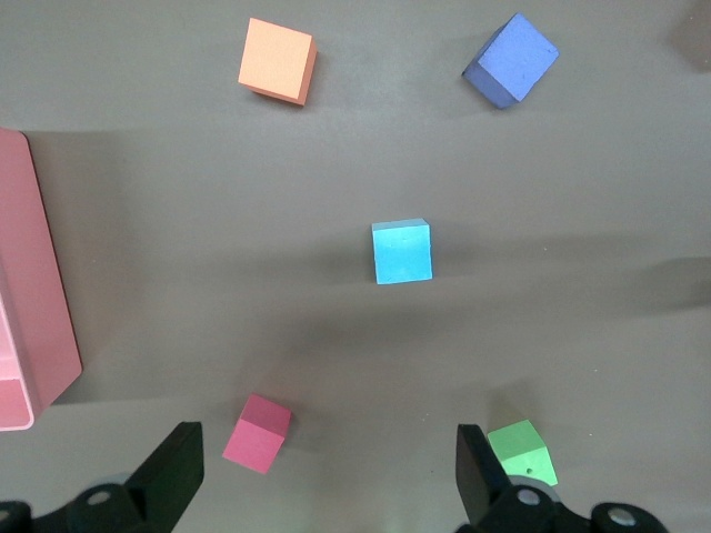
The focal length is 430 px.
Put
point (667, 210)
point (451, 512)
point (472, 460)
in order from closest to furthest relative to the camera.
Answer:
point (472, 460) < point (667, 210) < point (451, 512)

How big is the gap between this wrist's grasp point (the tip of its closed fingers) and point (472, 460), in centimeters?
5.8

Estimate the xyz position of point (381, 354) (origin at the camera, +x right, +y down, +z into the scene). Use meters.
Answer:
(0.029, 0.108, 0.557)

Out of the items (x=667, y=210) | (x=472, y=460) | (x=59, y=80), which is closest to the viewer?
(x=472, y=460)

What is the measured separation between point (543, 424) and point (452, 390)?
5.55 inches

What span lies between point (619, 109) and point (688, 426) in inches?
17.58

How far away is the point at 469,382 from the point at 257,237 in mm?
333

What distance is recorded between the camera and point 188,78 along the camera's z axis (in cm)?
47.1

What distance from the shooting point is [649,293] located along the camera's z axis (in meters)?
0.545

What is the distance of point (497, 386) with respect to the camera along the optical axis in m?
0.573

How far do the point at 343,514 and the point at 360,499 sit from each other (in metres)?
0.036

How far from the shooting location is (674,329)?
55.8cm

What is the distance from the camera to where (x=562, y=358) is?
0.564m

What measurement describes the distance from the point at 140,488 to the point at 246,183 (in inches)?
16.72

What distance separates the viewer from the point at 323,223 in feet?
1.686

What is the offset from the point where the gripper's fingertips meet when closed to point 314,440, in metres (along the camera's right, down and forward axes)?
(-0.050, 0.169, 0.423)

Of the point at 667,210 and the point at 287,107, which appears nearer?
the point at 287,107

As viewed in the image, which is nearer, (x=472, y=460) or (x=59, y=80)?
(x=472, y=460)

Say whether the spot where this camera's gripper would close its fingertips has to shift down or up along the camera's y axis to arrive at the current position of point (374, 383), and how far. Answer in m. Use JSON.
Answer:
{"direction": "down", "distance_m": 0.086}

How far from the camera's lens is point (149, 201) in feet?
1.649

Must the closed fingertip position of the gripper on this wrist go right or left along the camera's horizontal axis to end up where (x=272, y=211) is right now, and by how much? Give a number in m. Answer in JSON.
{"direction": "left", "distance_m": 0.092}

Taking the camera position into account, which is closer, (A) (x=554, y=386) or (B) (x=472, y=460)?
(B) (x=472, y=460)

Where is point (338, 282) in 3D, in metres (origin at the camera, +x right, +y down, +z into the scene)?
(-0.026, 0.014, 0.532)

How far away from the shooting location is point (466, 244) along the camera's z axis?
524 mm

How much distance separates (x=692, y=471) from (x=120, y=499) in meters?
0.776

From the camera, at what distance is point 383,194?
0.507m

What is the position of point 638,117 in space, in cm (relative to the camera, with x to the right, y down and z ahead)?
(32.2, -17.8, 49.1)
